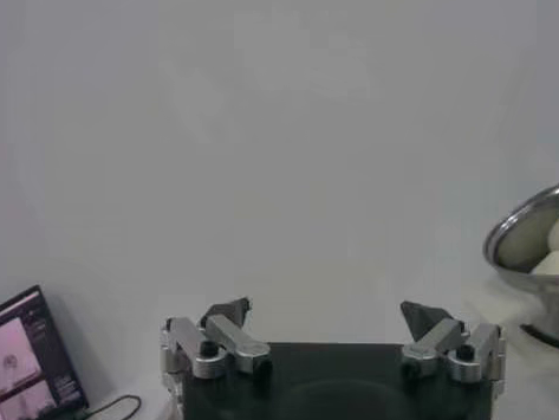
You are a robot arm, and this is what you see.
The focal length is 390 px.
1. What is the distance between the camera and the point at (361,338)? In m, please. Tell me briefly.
The point at (361,338) sits 0.711 m from the camera.
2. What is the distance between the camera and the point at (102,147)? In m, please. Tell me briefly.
The point at (102,147) sits 0.764 m from the camera.
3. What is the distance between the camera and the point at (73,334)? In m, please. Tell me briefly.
The point at (73,334) sits 0.817 m from the camera.
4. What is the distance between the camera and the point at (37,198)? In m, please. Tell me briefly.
The point at (37,198) sits 0.801 m from the camera.
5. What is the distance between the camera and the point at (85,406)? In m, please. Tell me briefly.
The point at (85,406) sits 0.774 m from the camera.
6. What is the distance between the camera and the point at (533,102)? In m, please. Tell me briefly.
The point at (533,102) sits 0.608 m from the camera.
